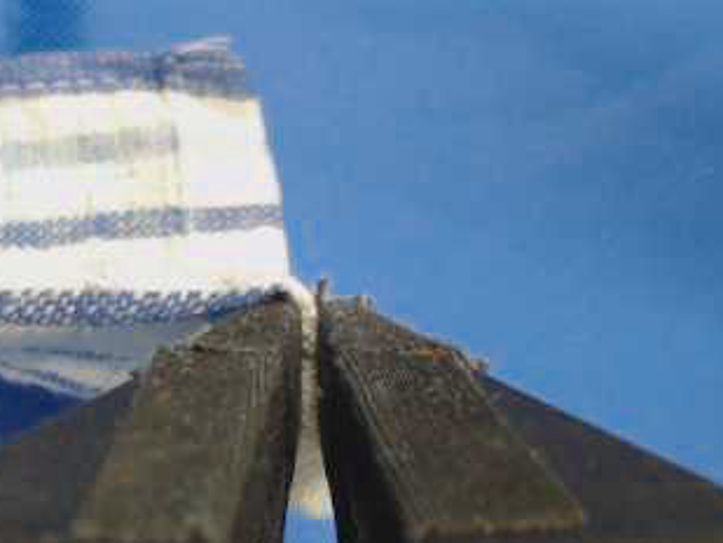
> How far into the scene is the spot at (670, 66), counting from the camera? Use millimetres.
approximately 301 millimetres
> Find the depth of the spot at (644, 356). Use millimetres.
approximately 281 millimetres
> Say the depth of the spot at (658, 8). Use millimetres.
approximately 305 millimetres
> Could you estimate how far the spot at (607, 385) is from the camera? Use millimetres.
approximately 277 millimetres
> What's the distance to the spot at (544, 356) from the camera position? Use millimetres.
approximately 275 millimetres
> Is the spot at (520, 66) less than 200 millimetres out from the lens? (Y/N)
N
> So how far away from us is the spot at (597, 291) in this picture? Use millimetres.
approximately 282 millimetres
